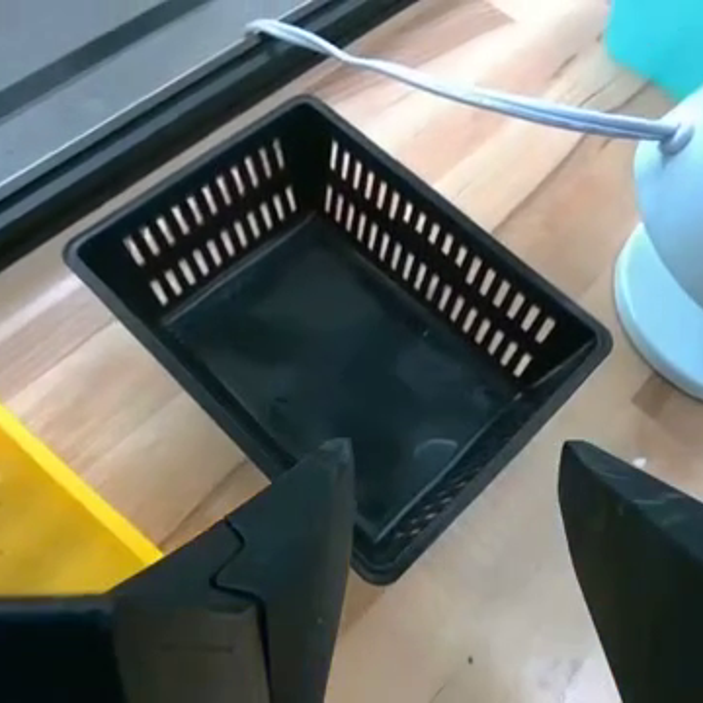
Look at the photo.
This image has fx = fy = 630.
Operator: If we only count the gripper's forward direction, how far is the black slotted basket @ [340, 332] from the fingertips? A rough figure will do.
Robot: Roughly 0.16 metres.
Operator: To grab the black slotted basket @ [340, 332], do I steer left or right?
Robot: Left.
